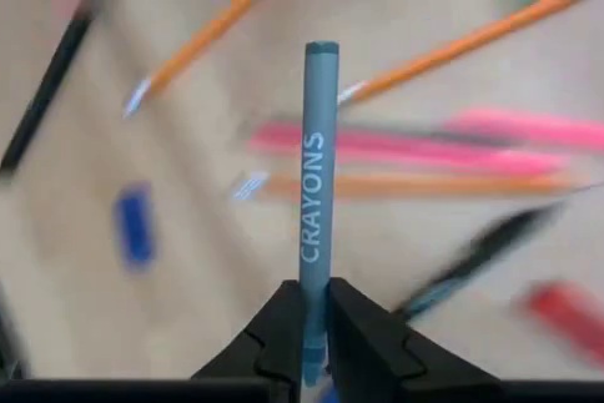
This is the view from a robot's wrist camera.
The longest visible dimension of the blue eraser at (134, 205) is five centimetres.
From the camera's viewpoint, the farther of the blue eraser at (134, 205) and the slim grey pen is the blue eraser.
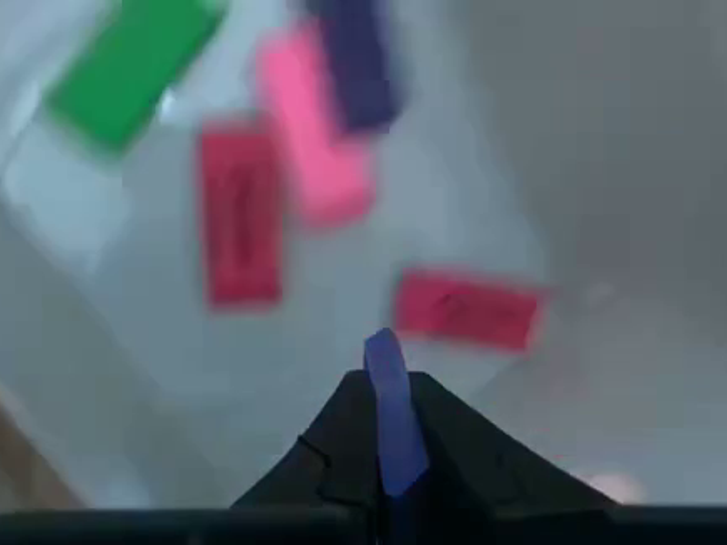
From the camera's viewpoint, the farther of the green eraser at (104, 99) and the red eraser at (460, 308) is the red eraser.
